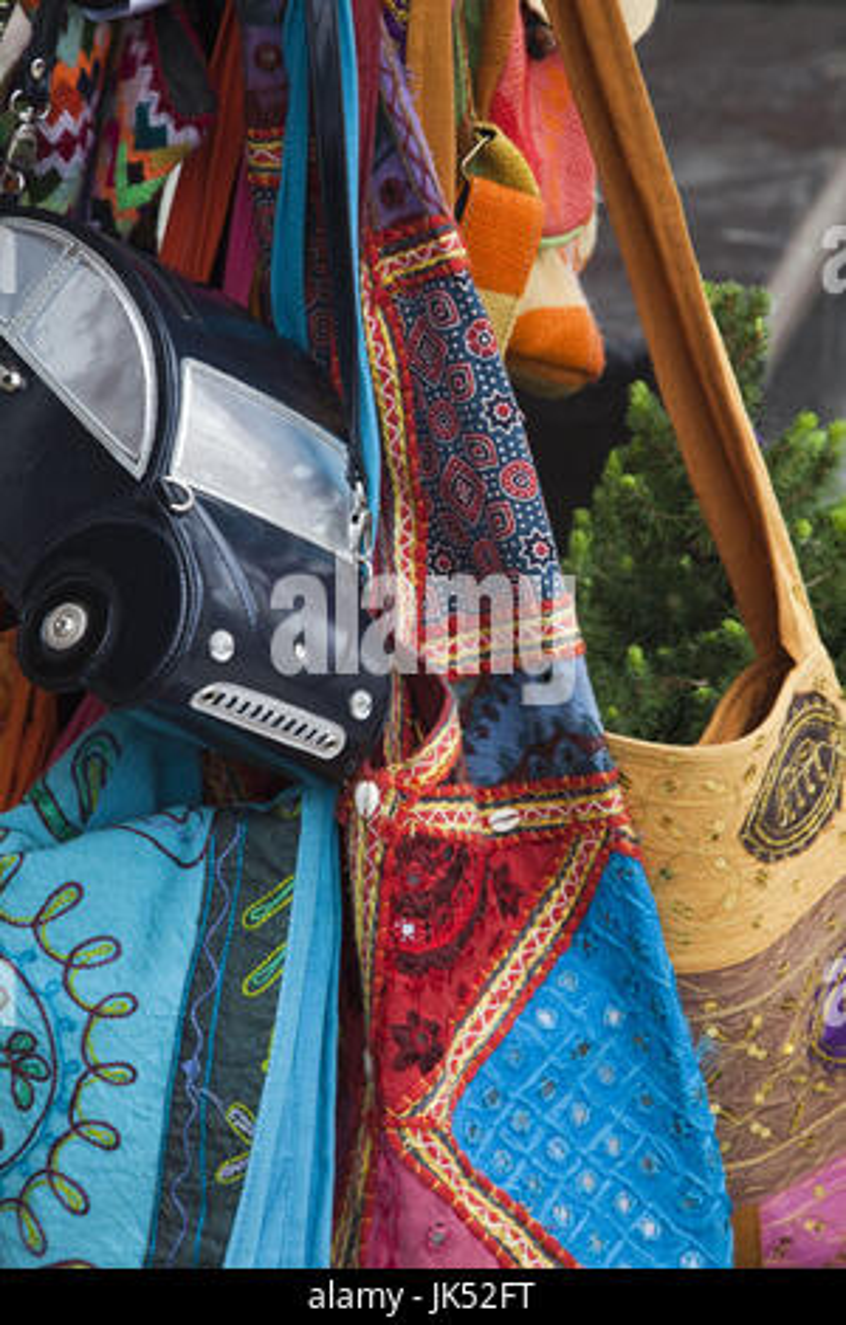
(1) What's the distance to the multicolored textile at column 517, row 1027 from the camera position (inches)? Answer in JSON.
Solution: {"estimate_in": 46.8}
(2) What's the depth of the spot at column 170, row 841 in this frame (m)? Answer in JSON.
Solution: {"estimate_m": 1.155}
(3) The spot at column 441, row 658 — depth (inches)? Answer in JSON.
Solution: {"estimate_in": 49.0}
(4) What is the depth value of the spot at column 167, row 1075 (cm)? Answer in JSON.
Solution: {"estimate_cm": 110.3}
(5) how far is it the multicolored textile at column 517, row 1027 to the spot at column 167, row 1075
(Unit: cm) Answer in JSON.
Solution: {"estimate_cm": 19.6}
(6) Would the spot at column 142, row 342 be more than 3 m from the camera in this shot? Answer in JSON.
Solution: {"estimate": false}
